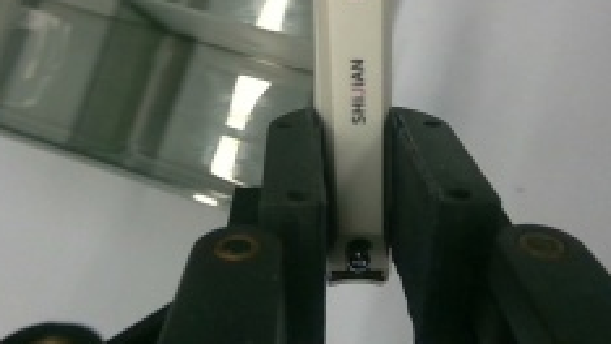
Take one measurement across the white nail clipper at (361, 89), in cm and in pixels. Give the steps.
Actual size ≈ 1.2 cm
Endpoints: (314, 89), (387, 89)
Size in the image = 387 − 314 = 73 px
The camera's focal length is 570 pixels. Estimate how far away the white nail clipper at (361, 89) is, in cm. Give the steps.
Depth = focal length × actual size / size in the image = 570 × 1.2 / 73 = 9.4 cm
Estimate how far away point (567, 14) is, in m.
0.19
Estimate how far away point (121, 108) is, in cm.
18.9
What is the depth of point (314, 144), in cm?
8.6
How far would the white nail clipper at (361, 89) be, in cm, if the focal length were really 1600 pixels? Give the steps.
Depth = focal length × actual size / size in the image = 1600 × 1.2 / 73 = 26.3 cm
